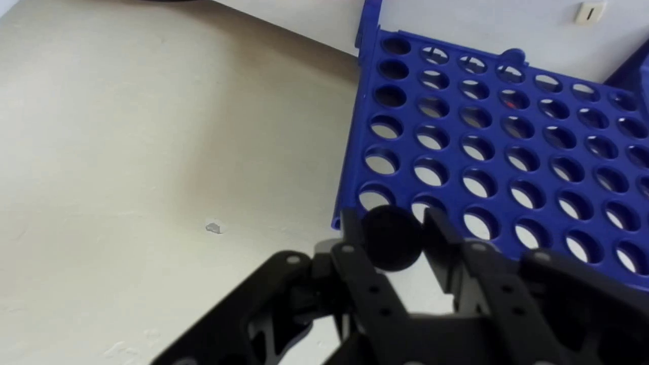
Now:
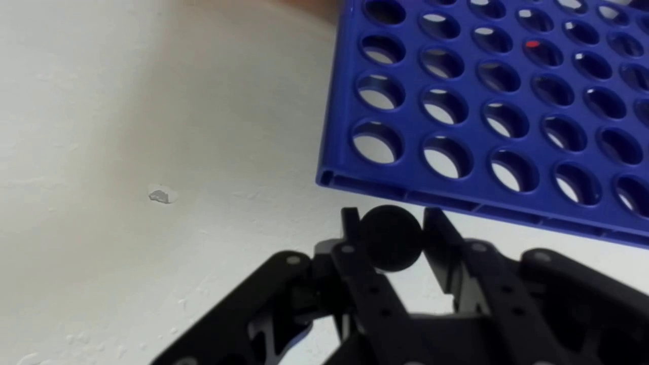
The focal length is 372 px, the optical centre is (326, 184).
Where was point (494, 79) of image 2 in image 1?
[476, 148]
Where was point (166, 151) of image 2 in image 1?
[219, 192]
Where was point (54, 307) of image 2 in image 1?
[136, 310]
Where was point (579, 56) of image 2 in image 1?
[550, 128]
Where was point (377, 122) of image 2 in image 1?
[379, 184]
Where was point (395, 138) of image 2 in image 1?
[391, 196]
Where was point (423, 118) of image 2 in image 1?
[414, 181]
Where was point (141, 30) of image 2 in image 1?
[204, 96]
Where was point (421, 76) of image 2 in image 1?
[415, 148]
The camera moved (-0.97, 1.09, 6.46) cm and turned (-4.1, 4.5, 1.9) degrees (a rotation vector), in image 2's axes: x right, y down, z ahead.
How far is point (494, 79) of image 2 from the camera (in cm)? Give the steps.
Match in image 1: (476, 148)
Lens distortion: small
Corrected for the turn = (476, 148) rotated by (4.1, -4.5, -1.9) degrees = (443, 118)
Parallax in x = 443 − 494 = -51 px
Pixels from centre = 443 − 326 = 117 px
Depth = (focal length × move right − pixels from centre × move ahead) / parallax = (372 × (-0.97) − 117 × 6.46) / (-51) = (-360.84 − 755.82) / (-51) = -1116.66 / (-51) = 21.9 cm
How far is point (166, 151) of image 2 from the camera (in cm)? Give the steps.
Match in image 1: (219, 192)
Lens distortion: small
Corrected for the turn = (219, 192) rotated by (4.1, -4.5, -1.9) degrees = (186, 169)
Parallax in x = 186 − 166 = 20 px
Pixels from centre = 186 − 326 = -140 px
Depth = (focal length × move right − pixels from centre × move ahead) / parallax = (372 × (-0.97) − (-140) × 6.46) / 20 = (-360.84 − (-904.4)) / 20 = 543.56 / 20 = 27.2 cm
